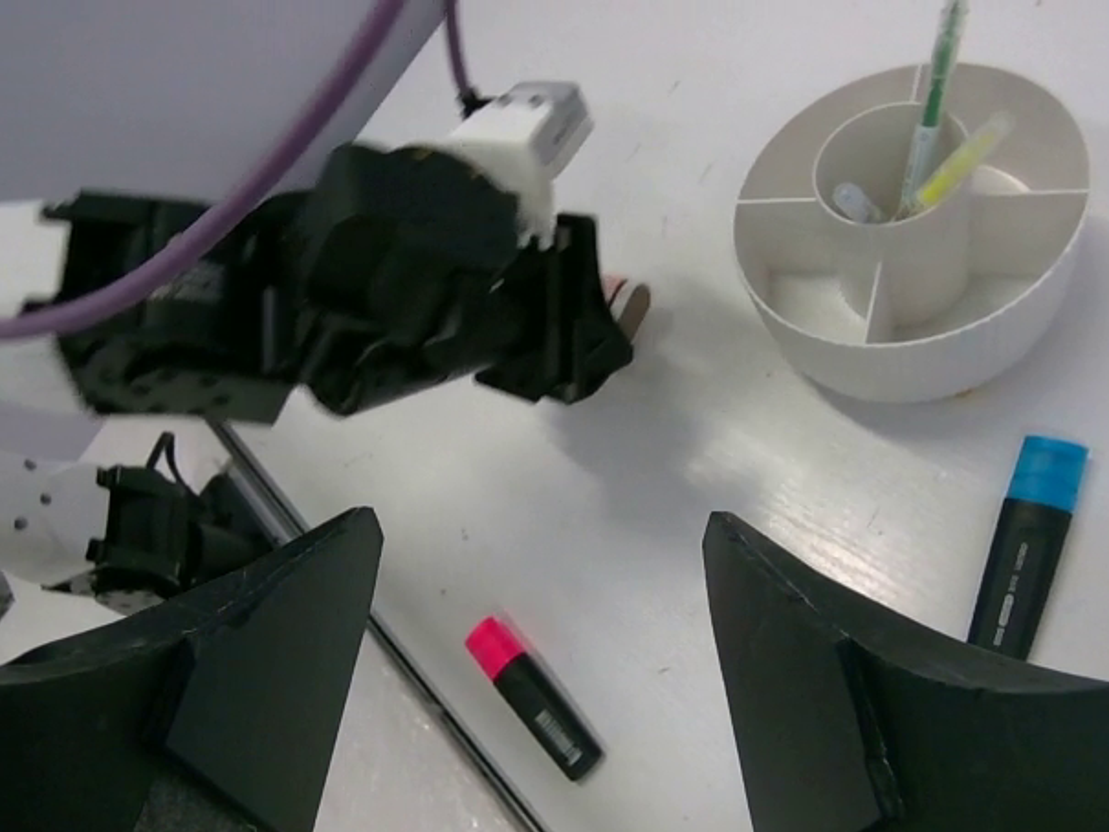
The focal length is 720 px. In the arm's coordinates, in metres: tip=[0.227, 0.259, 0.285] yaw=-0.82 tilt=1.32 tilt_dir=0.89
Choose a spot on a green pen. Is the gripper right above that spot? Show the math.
Green pen: at (926, 136)
Where the gripper would land: (805, 658)
Offset right in the image: about 0.099 m
Offset up in the image: about 0.192 m
Image right, in the arm's axes = (cos(yaw), sin(yaw)) = (cos(-0.82), sin(-0.82)) = (0.682, -0.731)
Image up, in the arm's axes = (-sin(yaw), cos(yaw)) = (0.731, 0.682)
Move = offset right * image right + offset up * image up = 0.099 * (0.682, -0.731) + 0.192 * (0.731, 0.682) = (0.208, 0.059) m
Target = tip + move = (0.227, 0.259) + (0.208, 0.059) = (0.435, 0.318) m
Length of the move = sqrt(0.208^2 + 0.059^2) = 0.216 m
Lined up (within 0.02 m)? 0.216 >= 0.02, so no
